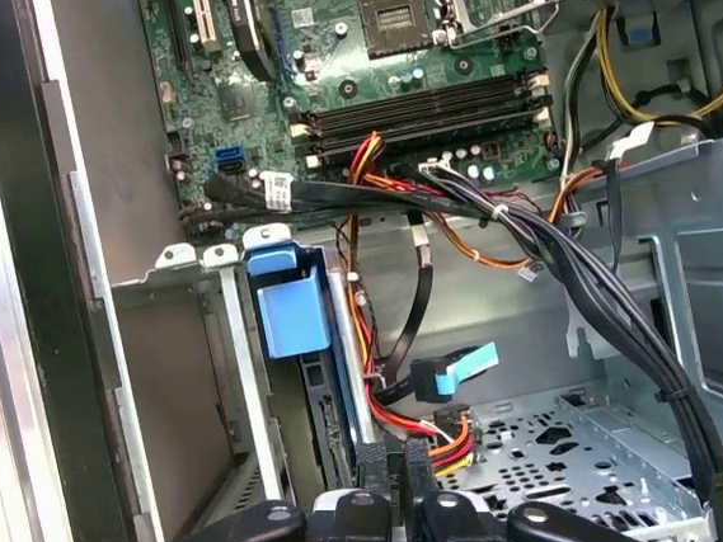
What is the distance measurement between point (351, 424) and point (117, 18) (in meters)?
0.261

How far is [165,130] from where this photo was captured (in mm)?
322

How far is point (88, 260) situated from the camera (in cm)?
17.3

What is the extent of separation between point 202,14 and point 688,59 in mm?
312

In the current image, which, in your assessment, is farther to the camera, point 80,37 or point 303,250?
point 80,37

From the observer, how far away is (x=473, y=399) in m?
0.340

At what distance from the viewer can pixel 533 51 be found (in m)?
0.316

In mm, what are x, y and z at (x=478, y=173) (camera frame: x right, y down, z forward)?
(73, -61, 313)

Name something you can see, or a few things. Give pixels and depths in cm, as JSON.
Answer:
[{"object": "blue plug", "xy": [452, 373], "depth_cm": 16.1}]

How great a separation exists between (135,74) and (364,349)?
210mm

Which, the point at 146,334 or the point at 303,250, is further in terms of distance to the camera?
the point at 146,334

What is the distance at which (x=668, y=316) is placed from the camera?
238mm

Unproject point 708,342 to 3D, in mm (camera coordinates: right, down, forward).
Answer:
(149, 31, 214)

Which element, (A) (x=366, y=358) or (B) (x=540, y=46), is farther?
(B) (x=540, y=46)

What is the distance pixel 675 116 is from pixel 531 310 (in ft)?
0.465

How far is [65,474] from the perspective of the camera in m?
0.167

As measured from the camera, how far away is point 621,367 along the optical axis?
30.2 centimetres

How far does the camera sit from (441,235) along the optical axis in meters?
0.338
